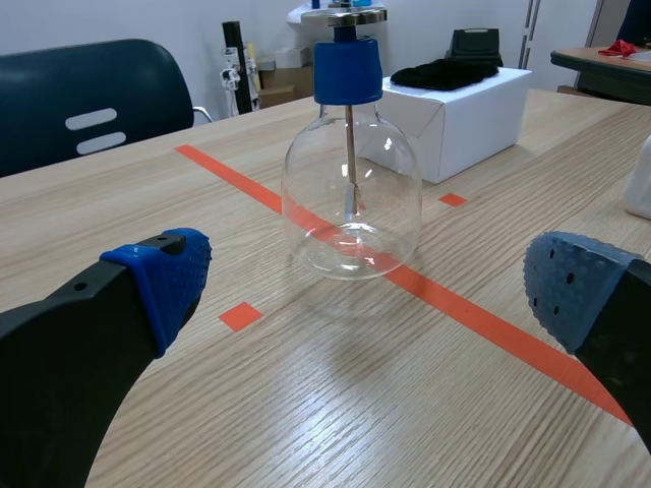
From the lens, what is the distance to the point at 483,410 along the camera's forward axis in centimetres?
18.8

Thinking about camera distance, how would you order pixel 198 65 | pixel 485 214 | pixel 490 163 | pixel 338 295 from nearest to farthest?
pixel 338 295 → pixel 485 214 → pixel 490 163 → pixel 198 65

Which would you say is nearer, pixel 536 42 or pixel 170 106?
pixel 170 106

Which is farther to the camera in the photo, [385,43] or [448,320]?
[385,43]

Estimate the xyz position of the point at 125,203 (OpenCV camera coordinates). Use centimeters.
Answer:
(-19.8, -4.6, 38.7)

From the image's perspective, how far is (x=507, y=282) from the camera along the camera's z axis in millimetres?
264

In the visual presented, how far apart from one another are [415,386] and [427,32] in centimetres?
291.4

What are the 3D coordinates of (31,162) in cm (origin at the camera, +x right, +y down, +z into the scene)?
(-53.5, -16.0, 71.0)

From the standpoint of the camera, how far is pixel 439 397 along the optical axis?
0.195 meters

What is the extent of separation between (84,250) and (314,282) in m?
0.195

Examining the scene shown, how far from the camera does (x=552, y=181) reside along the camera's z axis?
0.383m

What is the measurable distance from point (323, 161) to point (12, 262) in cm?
26.8

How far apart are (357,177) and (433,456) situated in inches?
5.66

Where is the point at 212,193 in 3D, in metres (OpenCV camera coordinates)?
(-0.115, -0.057, 0.394)

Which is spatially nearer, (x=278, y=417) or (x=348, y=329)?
(x=278, y=417)

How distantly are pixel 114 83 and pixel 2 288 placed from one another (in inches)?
25.88

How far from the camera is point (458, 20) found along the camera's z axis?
2588 mm

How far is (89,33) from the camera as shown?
145.0cm

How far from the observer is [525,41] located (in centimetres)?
235.9

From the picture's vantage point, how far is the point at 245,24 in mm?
2312

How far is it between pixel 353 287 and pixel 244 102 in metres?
1.974

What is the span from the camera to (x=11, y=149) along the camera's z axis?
68.2cm

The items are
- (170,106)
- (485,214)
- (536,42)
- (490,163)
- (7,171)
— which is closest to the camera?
(485,214)
